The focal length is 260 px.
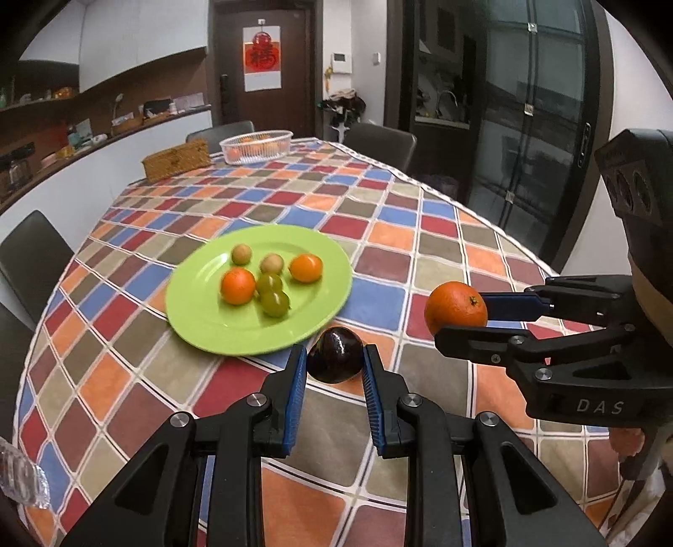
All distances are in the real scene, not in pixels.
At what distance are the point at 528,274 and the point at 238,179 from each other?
2.242 feet

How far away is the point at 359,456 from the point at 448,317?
11.8cm

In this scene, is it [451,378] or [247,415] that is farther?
[451,378]

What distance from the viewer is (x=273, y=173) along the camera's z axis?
0.63 metres

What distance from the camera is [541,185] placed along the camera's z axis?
2.906 ft

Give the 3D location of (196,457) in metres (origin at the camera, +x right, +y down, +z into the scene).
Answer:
(-0.044, 0.055, 0.060)

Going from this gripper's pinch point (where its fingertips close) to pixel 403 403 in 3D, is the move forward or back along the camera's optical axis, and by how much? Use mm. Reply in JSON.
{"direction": "back", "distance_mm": 52}

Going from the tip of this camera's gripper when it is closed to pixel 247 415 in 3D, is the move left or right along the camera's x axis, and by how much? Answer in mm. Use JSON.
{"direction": "left", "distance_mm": 27}

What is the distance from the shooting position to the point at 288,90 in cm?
183.9

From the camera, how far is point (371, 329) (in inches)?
9.83

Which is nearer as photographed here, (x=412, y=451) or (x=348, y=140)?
(x=412, y=451)

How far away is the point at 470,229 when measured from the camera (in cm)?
41.6

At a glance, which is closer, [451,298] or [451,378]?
[451,298]

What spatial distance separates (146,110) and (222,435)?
2.25 meters

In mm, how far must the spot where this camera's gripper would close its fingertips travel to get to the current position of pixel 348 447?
91

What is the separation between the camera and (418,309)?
0.27 metres

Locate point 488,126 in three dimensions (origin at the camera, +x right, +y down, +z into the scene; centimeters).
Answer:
(83.0, -84.9, 100.4)

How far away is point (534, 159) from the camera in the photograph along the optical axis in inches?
33.91

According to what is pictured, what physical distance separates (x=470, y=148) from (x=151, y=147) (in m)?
2.09

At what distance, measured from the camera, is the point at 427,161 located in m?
2.04

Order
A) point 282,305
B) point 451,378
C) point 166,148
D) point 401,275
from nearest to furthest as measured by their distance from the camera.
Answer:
point 451,378 → point 282,305 → point 401,275 → point 166,148

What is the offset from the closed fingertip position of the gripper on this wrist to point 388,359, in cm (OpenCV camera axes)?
(4.9, 3.2, 9.2)

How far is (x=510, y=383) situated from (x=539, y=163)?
1251 mm

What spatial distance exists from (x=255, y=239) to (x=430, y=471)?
34.7 centimetres

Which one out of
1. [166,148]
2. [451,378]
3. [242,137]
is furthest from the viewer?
[166,148]

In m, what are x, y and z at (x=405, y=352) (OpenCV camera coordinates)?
(0.066, 0.062, 0.228)

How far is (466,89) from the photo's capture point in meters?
2.10
